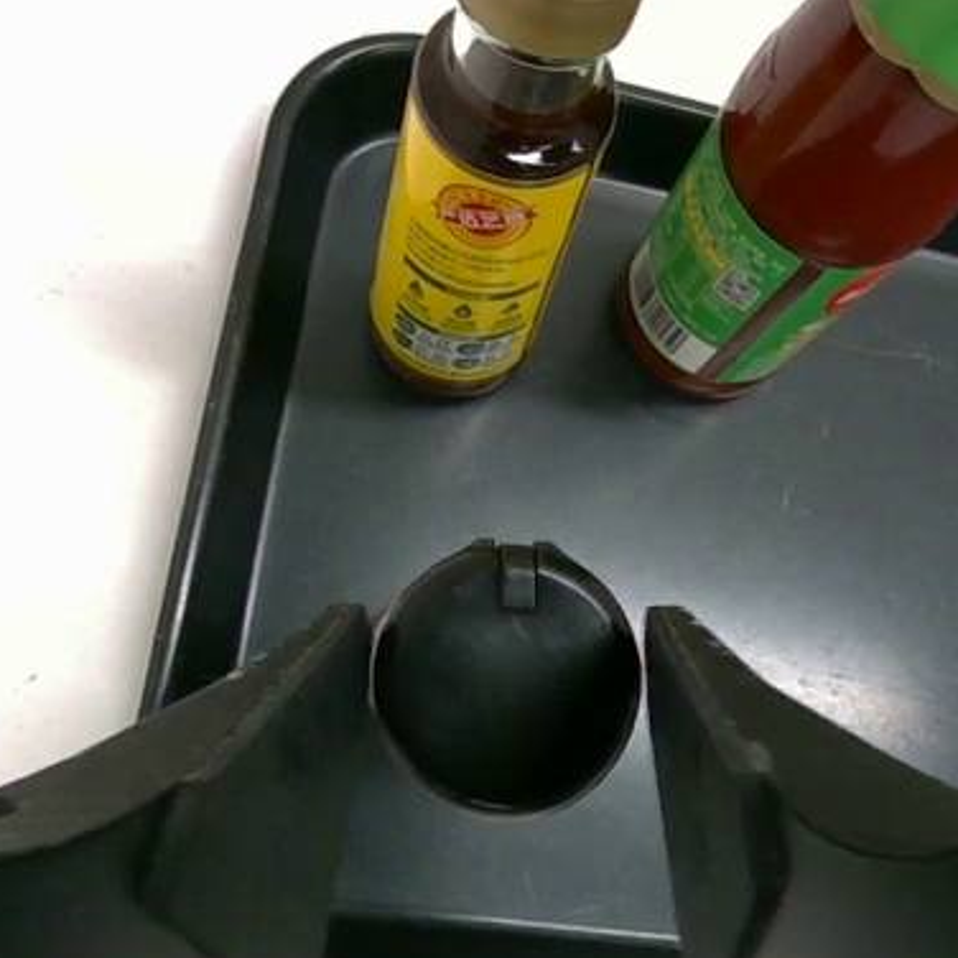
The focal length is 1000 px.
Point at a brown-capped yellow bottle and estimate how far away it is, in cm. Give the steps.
Position in the image: (510, 108)
Edge pixels: (409, 103), (601, 156)
Size in pixels = sqrt((601 - 409)^2 + (156 - 103)^2) = 199 px
Physical size: about 3.5 cm
Depth = focal length * physical size / size in pixels = 1000 * 3.5 / 199 = 17.6 cm
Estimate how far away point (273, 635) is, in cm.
24.6
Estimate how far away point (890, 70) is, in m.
0.164
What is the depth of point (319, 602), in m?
0.250
